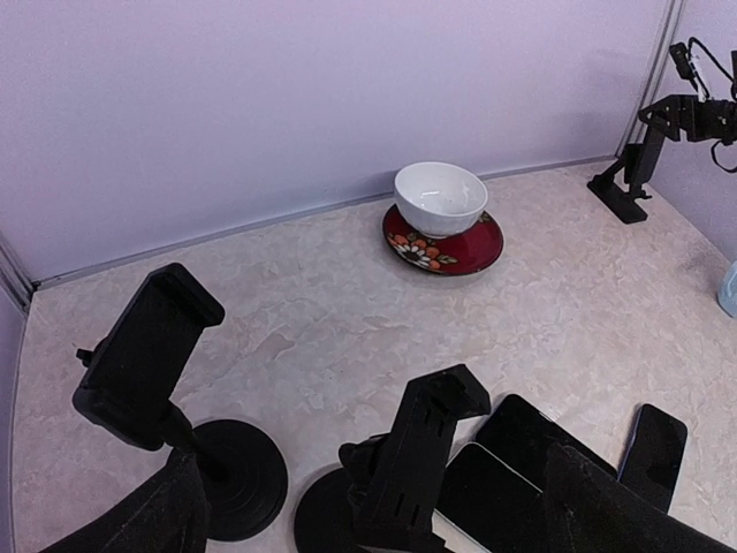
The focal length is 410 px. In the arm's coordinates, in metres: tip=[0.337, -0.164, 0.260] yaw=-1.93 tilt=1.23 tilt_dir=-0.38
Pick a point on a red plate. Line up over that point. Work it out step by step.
Red plate: at (469, 252)
Going straight down, the gripper lands at: (370, 503)
Gap right in the picture ≈ 0.140 m
Gap up in the picture ≈ 0.349 m
Picture right, in the arm's axes = (cos(yaw), sin(yaw)) = (cos(-1.93), sin(-1.93)) = (-0.352, -0.936)
Picture up, in the arm's axes = (-sin(yaw), cos(yaw)) = (0.936, -0.352)
Move = gap right × picture right + gap up × picture up = 0.140 × (-0.352, -0.936) + 0.349 × (0.936, -0.352) = (0.277, -0.254) m
Target = tip + move = (0.337, -0.164) + (0.277, -0.254) = (0.614, -0.418) m
Distance to move = √(0.277² + (-0.254)²) = 0.376 m
Lined up before the move (within 0.02 m)? 0.376 ≥ 0.02, so no
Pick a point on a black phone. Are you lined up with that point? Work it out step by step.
Black phone: at (651, 467)
Going straight down, the gripper lands at: (370, 503)
Gap right in the picture ≈ 0.292 m
Gap up in the picture ≈ 0.047 m
Picture right, in the arm's axes = (cos(yaw), sin(yaw)) = (cos(-1.93), sin(-1.93)) = (-0.352, -0.936)
Picture up, in the arm's axes = (-sin(yaw), cos(yaw)) = (0.936, -0.352)
Move = gap right × picture right + gap up × picture up = 0.292 × (-0.352, -0.936) + 0.047 × (0.936, -0.352) = (-0.059, -0.290) m
Target = tip + move = (0.337, -0.164) + (-0.059, -0.290) = (0.278, -0.454) m
Distance to move = √((-0.059)² + (-0.290)²) = 0.296 m
Lined up (within 0.02 m)? 0.296 ≥ 0.02, so no
